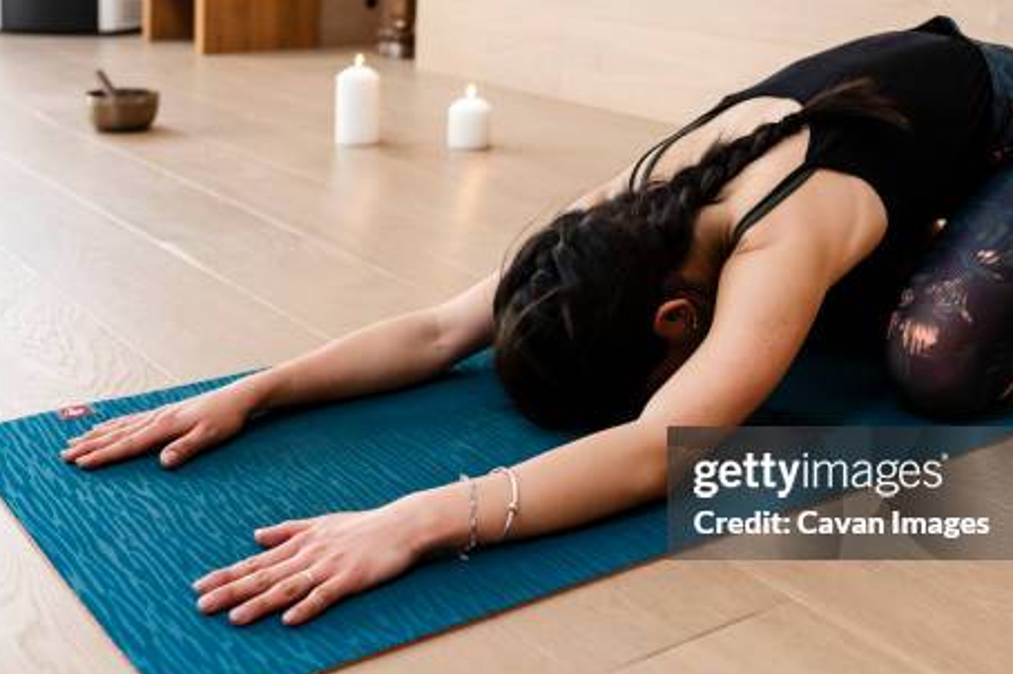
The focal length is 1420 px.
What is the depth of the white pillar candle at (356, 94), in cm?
329.1
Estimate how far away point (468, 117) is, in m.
3.307
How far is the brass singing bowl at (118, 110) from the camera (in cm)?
330.3
